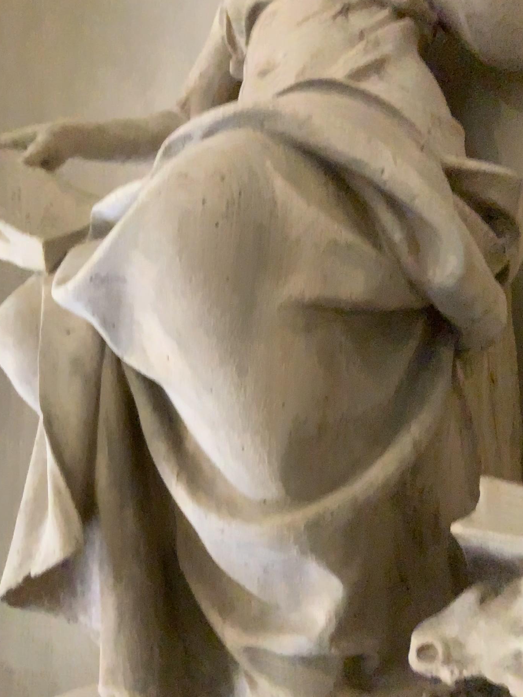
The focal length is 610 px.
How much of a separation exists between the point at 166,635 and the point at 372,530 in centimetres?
44

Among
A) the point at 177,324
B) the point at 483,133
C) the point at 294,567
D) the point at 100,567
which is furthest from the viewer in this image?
the point at 483,133

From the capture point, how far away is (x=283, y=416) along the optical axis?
928mm

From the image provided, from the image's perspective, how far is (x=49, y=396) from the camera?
1.18 m

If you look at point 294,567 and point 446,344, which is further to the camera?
point 446,344

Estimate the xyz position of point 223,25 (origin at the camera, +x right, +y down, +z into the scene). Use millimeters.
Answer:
(-130, -1108, 2099)

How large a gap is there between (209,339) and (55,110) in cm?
242

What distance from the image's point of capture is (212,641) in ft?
3.98

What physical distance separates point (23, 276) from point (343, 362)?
0.83m

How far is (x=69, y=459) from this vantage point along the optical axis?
1.14 metres

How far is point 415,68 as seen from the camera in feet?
5.23

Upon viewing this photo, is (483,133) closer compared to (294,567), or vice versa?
(294,567)

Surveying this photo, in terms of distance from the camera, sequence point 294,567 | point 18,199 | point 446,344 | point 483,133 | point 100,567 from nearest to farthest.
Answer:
1. point 294,567
2. point 100,567
3. point 446,344
4. point 18,199
5. point 483,133

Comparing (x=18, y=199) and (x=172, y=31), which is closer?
(x=18, y=199)

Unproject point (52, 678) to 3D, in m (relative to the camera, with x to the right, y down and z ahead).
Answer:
(-0.80, 1.27, 2.35)

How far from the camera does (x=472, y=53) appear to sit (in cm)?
208

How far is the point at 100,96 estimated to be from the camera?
9.63ft

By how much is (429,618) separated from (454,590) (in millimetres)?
121

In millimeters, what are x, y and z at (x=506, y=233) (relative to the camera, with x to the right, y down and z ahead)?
(527, -247, 1315)

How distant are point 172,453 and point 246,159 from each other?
52 centimetres

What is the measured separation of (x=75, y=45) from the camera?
9.71ft

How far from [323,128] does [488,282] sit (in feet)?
1.36

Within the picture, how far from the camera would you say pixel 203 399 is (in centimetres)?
93
